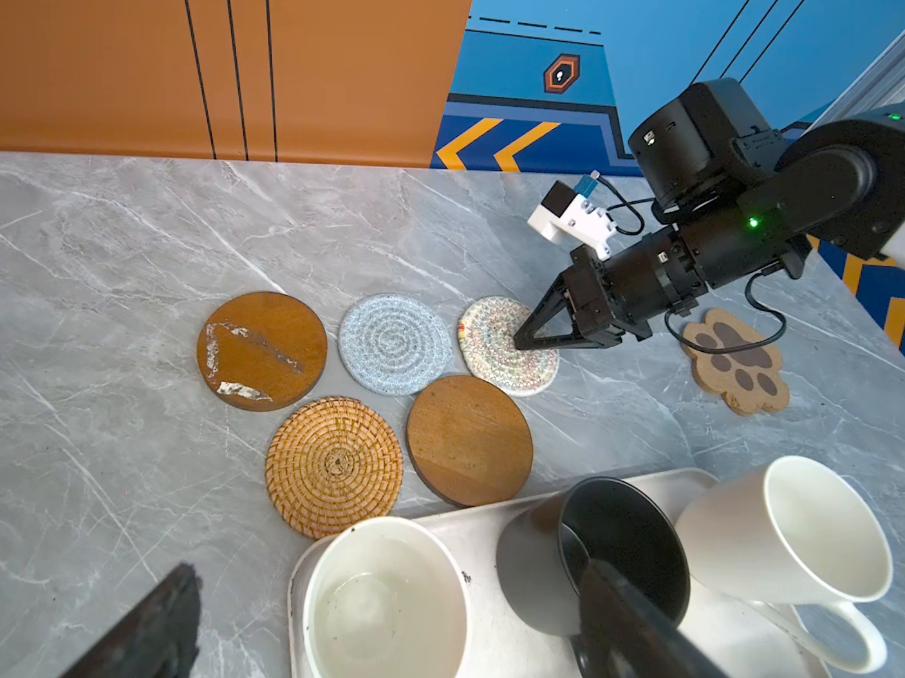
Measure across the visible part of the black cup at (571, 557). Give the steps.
True size ≈ 11.8 cm
Edge pixels: (497, 566), (681, 545)
Size in the image = √((681 − 497)² + (566 − 545)²) = 185 px
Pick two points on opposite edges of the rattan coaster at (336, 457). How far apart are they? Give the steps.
True size ≈ 10.7 cm
Edge pixels: (267, 488), (397, 440)
Size in the image = √((397 − 267)² + (488 − 440)²) = 139 px
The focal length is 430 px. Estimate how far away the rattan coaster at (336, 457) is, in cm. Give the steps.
Depth = focal length × true size / size in the image = 430 × 10.7 / 139 = 33.1 cm
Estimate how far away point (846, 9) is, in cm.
51.5
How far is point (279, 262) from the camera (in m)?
0.443
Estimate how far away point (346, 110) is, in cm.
51.2
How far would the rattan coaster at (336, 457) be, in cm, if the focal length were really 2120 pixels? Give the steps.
Depth = focal length × true size / size in the image = 2120 × 10.7 / 139 = 163.2 cm
